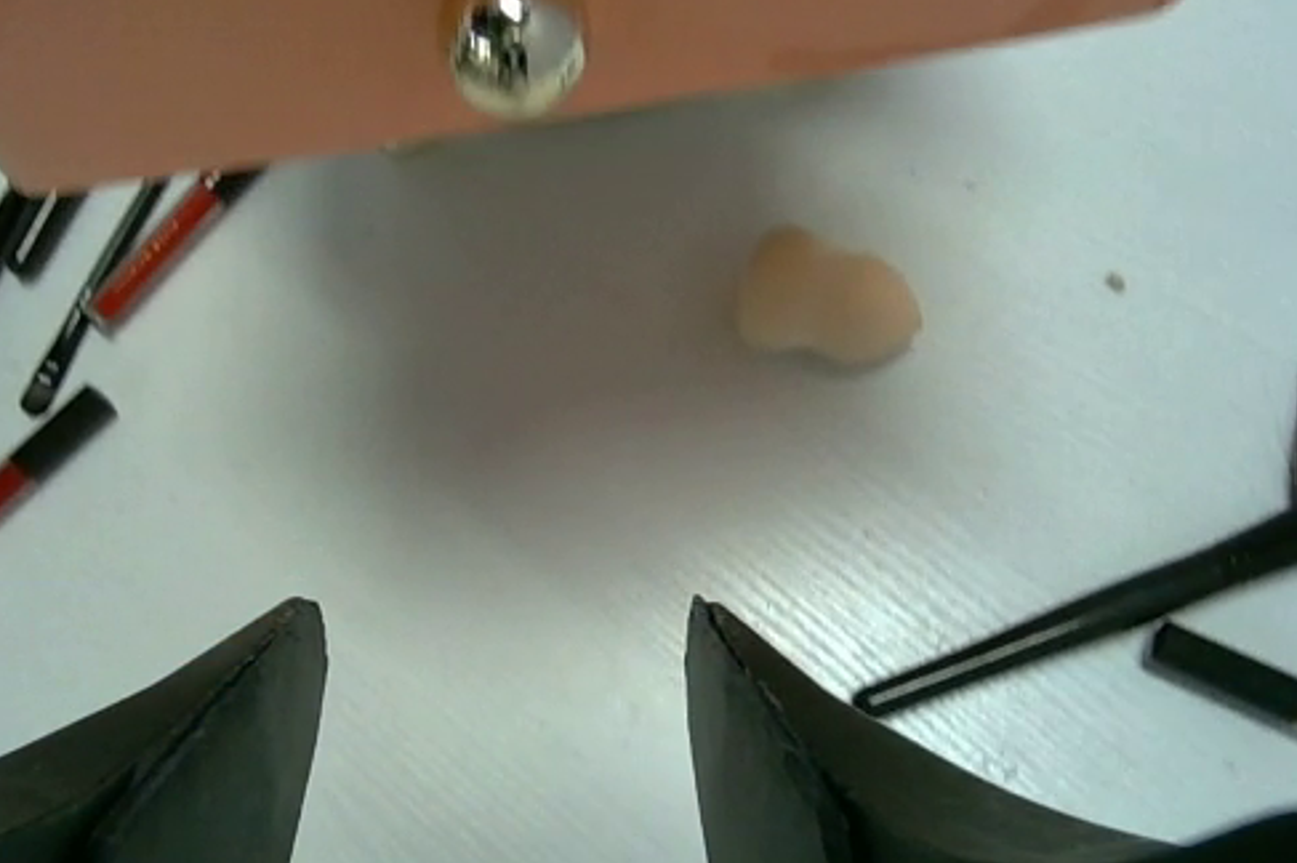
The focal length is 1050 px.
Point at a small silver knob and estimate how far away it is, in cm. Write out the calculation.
Position in the image: (520, 49)
Endpoints: (451, 49), (584, 49)
Size in pixels = 584 - 451 = 133 px
True size ≈ 2.0 cm
Distance = focal length × true size / size in pixels = 1050 × 2.0 / 133 = 15.8 cm
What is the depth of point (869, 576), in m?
0.317
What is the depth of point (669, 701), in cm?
31.8
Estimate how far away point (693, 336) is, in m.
0.348
